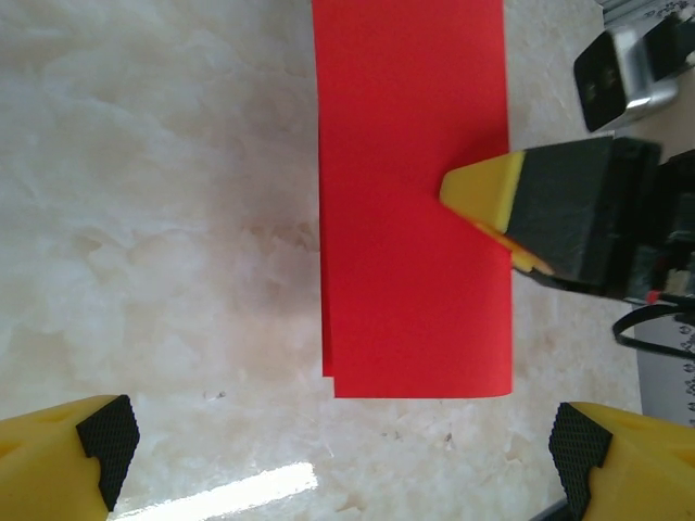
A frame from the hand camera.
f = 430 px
Query: Of the point at x=501, y=40 and the point at x=137, y=58, which is a longer way from the camera?
Result: point at x=137, y=58
Query: which one closer to camera, the point at x=285, y=398 or the sheet at x=413, y=195?
Result: sheet at x=413, y=195
Query: Answer this for the image: the point at x=519, y=378 closer to the camera than the point at x=408, y=357?
Result: no
Query: If you measured straight from the point at x=406, y=303 to the sheet at x=413, y=195 with a ruler, what would you get? Report lengths in cm. A rough figure will do. Leave out the unit.
Result: 5
Query: In this picture, how far from the camera is the point at x=97, y=215? Report lengths in cm. A rough figure will do. Leave out the unit.
Result: 22
